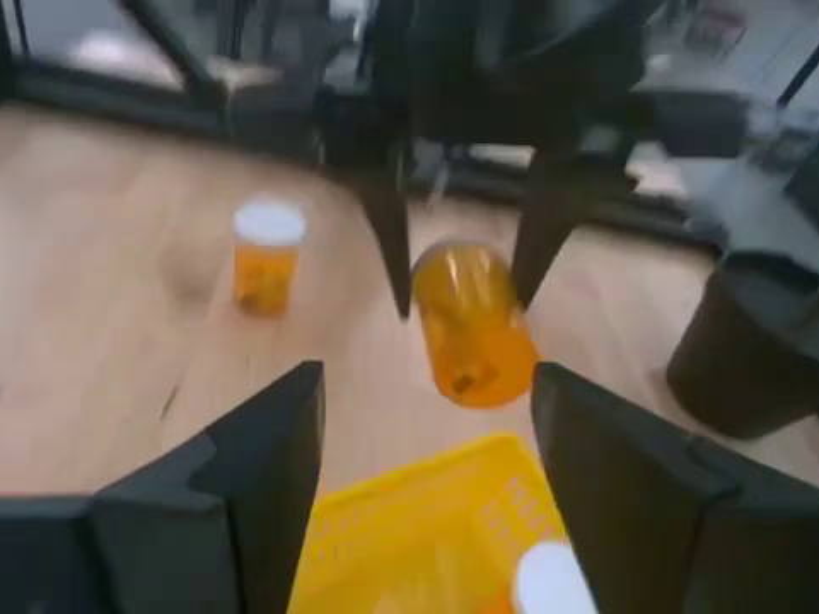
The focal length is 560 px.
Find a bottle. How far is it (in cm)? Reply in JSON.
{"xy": [480, 348], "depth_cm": 20.5}
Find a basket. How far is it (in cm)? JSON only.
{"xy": [420, 538], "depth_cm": 29.0}
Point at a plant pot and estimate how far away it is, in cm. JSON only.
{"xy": [753, 377], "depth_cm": 35.5}
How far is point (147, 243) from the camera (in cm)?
41.1
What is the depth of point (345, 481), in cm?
30.8
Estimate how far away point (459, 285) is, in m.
0.221
